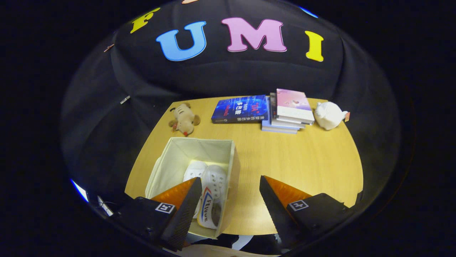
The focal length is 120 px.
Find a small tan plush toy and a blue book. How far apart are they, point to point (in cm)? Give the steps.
Small tan plush toy: pixel (184, 120), depth ≈ 54.6 cm
Blue book: pixel (239, 109), depth ≈ 53.7 cm
Offset across the image ≈ 27.5 cm
Depth offset = 54.6 − 53.7 = 0.9 cm
Straight-line distance = √(offset across the image² + depth offset²) = √(27.5² + 0.9²) = 27.5 cm
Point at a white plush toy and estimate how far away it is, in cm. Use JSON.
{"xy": [329, 114], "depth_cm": 38.1}
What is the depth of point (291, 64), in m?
0.546
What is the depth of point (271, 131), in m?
0.489
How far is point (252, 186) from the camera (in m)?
0.337
